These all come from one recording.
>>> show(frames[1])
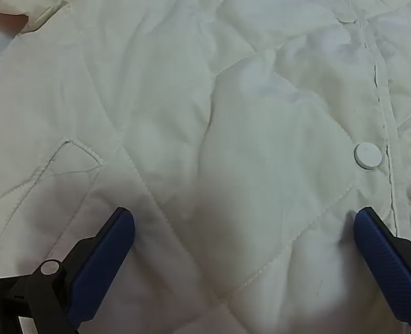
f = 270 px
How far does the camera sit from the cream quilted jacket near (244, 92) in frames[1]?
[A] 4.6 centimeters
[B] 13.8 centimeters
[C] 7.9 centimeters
B

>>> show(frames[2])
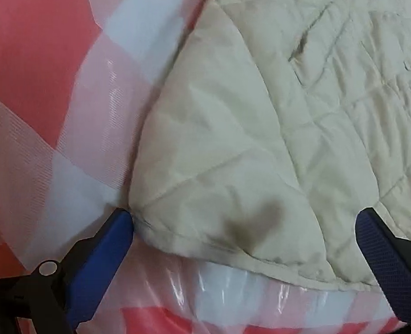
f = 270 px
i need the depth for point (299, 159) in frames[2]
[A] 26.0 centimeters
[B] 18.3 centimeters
B

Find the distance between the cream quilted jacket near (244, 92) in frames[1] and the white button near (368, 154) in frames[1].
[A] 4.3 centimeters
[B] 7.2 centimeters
B

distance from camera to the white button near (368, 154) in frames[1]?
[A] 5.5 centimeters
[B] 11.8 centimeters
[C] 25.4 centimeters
B

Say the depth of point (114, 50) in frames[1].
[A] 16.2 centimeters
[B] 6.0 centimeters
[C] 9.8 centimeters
A

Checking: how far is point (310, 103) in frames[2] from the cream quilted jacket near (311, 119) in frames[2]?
1.3 centimeters

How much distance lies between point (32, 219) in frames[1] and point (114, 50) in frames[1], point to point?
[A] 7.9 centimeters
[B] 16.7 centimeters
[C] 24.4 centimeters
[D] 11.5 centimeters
D

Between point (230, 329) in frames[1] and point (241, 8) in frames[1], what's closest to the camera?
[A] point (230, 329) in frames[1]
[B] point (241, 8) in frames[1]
A

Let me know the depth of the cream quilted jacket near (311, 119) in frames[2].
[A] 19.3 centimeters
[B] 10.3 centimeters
A

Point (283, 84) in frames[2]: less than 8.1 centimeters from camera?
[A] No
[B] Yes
A

